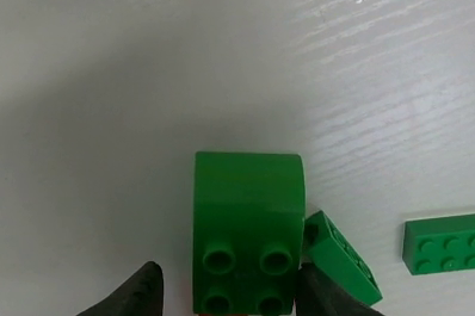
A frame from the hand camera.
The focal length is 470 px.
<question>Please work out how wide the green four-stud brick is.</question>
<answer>3.0cm</answer>
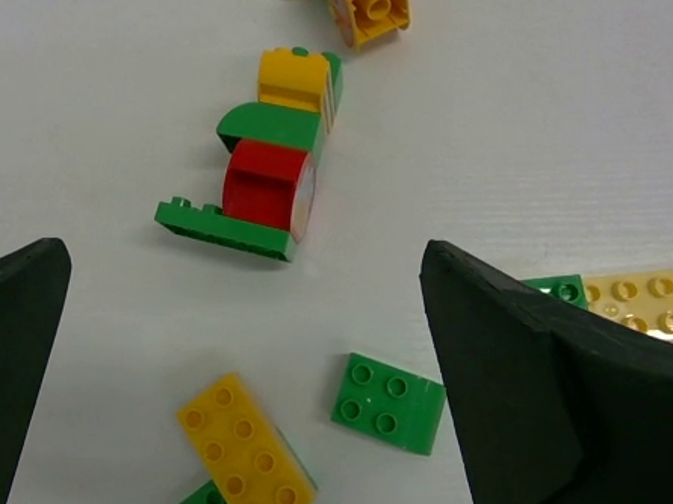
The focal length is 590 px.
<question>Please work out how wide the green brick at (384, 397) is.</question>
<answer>3.2cm</answer>
